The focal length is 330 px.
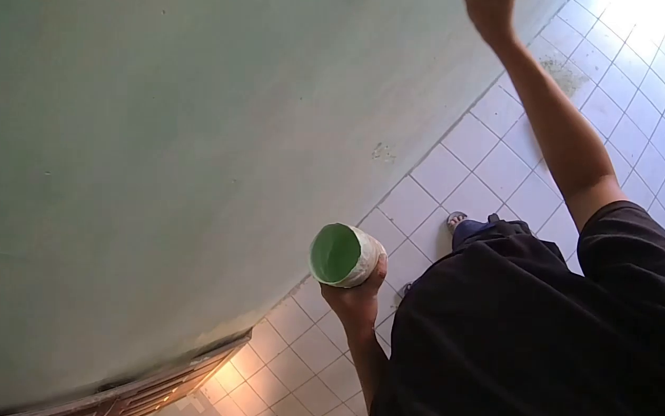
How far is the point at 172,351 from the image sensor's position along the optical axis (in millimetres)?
1003

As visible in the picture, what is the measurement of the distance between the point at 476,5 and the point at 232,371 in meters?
2.09

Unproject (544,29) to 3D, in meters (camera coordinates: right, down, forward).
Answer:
(1.106, -0.925, 1.242)

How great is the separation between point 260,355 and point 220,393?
1.741 feet

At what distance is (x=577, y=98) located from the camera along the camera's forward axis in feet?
3.91

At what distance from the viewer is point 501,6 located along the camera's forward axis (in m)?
0.32

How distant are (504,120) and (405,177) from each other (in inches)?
22.00

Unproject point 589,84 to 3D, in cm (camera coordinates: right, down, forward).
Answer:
(130.4, -60.4, 117.4)

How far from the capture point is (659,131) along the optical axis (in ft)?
3.31

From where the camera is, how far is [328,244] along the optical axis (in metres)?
0.51

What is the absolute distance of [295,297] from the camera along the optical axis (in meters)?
1.65

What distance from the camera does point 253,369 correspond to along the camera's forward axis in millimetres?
1709

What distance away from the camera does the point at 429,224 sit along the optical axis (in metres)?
1.45

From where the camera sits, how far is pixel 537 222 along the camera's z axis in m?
1.32

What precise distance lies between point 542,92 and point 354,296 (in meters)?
0.39

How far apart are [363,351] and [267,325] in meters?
1.36

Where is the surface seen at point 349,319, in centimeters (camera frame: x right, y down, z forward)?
(2.4, 17.2, 48.0)
